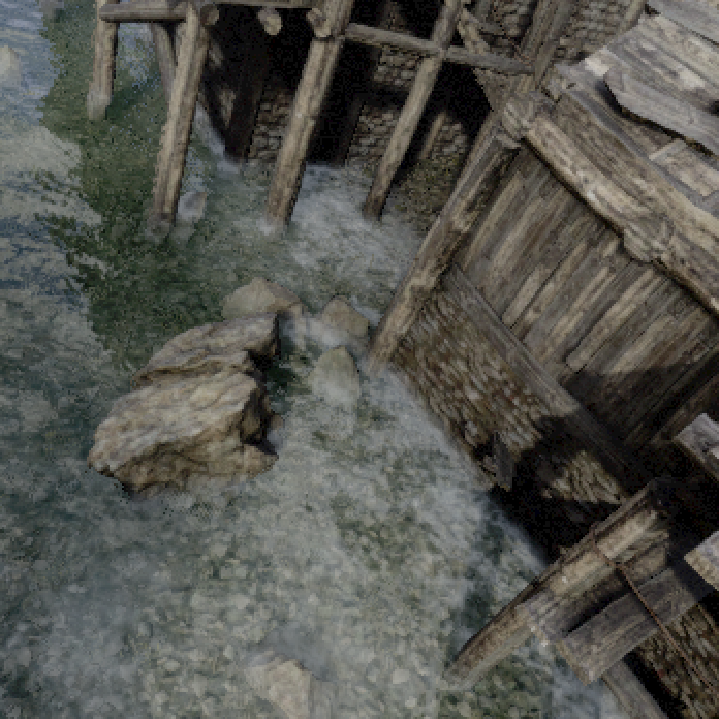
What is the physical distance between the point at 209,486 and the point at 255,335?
7.55 feet

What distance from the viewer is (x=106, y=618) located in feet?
26.3

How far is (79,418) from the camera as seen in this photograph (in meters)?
10.0

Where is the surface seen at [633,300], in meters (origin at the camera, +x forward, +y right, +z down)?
(7.93, 3.34, -0.69)

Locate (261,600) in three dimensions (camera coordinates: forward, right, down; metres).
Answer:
(8.63, -1.29, 3.22)

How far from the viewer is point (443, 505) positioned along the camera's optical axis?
10.4 meters

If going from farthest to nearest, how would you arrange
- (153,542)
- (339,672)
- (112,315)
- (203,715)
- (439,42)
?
(439,42)
(112,315)
(153,542)
(339,672)
(203,715)

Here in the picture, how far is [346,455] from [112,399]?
12.2 ft

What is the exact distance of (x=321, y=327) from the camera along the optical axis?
12316 mm

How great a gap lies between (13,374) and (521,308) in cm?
762

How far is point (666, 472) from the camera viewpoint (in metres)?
7.96

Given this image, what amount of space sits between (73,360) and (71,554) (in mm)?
3469

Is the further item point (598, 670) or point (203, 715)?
point (203, 715)

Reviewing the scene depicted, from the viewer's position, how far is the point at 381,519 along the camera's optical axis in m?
9.97

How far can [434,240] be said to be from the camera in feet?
33.3

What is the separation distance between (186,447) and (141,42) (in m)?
15.1

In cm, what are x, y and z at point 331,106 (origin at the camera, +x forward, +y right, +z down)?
(1565, -59, -571)

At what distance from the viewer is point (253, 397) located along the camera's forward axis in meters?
8.83

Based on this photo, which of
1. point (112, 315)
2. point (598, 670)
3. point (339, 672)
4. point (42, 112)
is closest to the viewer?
point (598, 670)

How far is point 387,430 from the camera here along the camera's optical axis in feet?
36.8

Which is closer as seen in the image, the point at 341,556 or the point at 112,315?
the point at 341,556

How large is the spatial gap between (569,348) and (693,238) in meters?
2.11

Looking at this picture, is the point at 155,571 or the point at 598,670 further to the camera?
the point at 155,571
